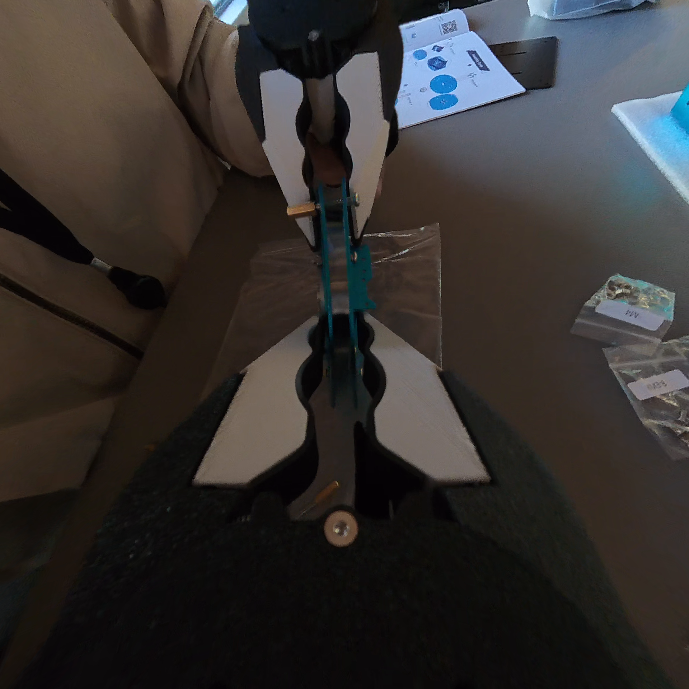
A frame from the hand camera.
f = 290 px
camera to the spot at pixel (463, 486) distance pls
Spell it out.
sixty-three millimetres
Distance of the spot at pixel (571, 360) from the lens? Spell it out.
one hundred seventy-eight millimetres
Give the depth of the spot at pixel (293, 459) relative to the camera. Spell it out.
sixty-eight millimetres
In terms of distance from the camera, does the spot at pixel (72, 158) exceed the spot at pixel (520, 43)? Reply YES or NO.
NO
